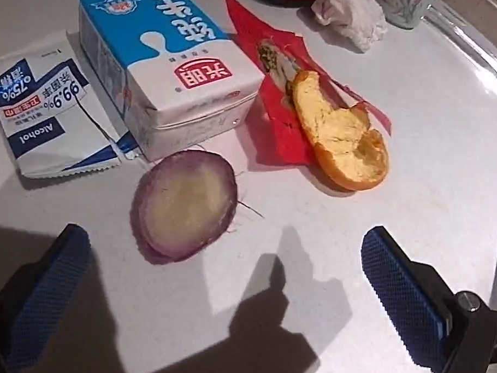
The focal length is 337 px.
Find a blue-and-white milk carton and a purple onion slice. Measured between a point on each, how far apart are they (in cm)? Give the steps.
Blue-and-white milk carton: at (167, 62), depth ≈ 15.5 cm
Purple onion slice: at (183, 201), depth ≈ 14.0 cm
Difference in the image plane ≈ 6.3 cm
Depth difference = 15.5 − 14.0 = 1.5 cm
Total distance = √(difference in the image plane² + depth difference²) = √(6.3² + 1.5²) = 6.5 cm
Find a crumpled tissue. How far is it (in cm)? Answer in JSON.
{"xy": [349, 13], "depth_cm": 25.9}
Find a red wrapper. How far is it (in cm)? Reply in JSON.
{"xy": [275, 89], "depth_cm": 19.1}
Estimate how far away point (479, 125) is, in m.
0.280
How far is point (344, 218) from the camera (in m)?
0.177
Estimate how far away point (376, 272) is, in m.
0.100
